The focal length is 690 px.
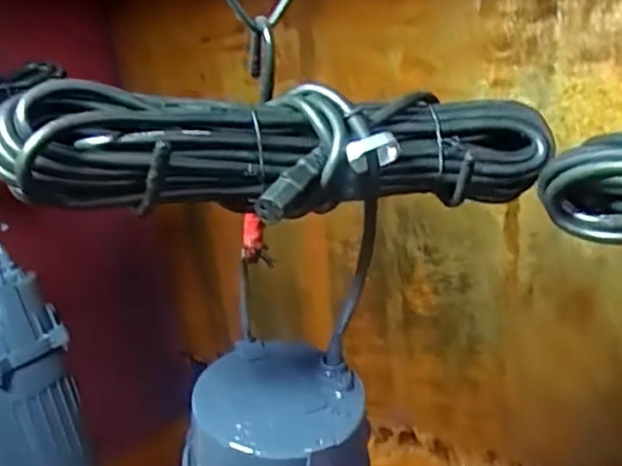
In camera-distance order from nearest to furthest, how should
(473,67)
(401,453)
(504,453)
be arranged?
(473,67)
(504,453)
(401,453)

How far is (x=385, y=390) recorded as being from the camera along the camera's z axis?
4.900 ft

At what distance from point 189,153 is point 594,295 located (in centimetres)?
99.4

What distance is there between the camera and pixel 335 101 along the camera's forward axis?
42.7 cm

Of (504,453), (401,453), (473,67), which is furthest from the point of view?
(401,453)

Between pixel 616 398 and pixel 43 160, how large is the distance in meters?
1.16

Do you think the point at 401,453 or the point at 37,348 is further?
the point at 401,453

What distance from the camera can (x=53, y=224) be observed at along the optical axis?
5.470 feet

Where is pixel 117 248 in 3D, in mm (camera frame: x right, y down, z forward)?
(-482, 40, 1725)

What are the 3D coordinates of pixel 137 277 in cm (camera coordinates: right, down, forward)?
(-44.6, 11.4, 177.5)

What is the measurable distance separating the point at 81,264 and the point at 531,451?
3.746 ft

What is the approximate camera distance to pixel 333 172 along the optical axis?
16.12 inches

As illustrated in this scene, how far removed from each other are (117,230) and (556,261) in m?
1.03

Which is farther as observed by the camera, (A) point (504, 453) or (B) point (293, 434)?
(A) point (504, 453)

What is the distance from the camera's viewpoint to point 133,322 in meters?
1.82

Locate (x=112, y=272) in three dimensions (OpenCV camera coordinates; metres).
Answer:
(-0.505, 0.102, 1.761)

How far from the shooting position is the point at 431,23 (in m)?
1.27

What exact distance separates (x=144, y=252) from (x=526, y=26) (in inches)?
41.88

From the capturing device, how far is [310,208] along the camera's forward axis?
17.05 inches

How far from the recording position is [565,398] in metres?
1.29

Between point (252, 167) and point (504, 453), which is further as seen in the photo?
point (504, 453)

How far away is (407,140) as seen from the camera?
45.2 centimetres

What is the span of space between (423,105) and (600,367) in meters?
0.96
